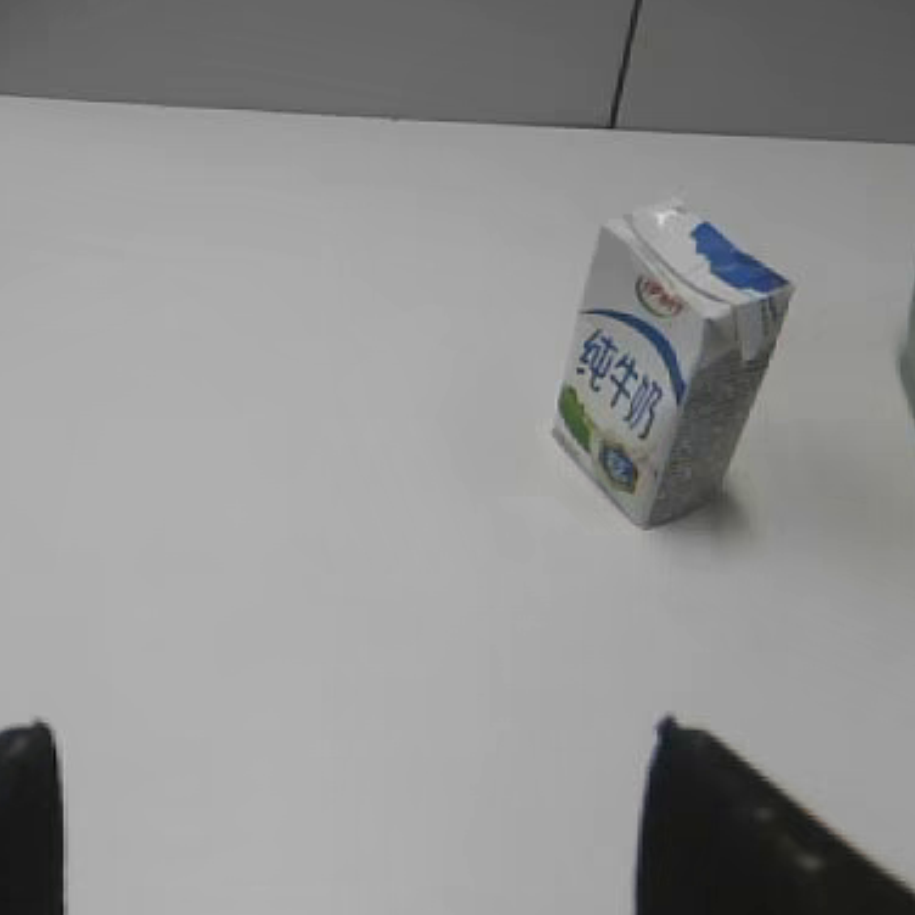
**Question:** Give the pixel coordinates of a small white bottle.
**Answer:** I don't see any small white bottle in this image.

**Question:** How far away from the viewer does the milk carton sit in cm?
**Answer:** About 43.6 cm.

